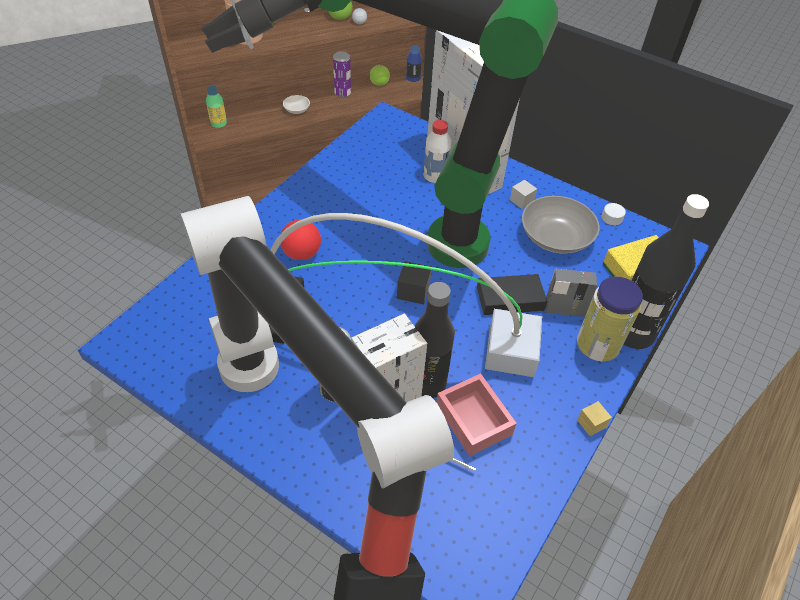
How much more distant than the jar at (609, 318) is the spot at (567, 241)? A rough figure will do. Reply in plain English. The distance from the camera to the spot at (567, 241) exceeds that to the jar at (609, 318) by 10in.
Tell me the distance between the camera and the spot at (684, 549). A rough figure will do. Reply in plain English. Seen from the camera, the spot at (684, 549) lies at a depth of 56in.
The cylinder at (613, 214) is how far from the camera? A rough figure will do. Reply in plain English. The cylinder at (613, 214) is at a depth of 53in.
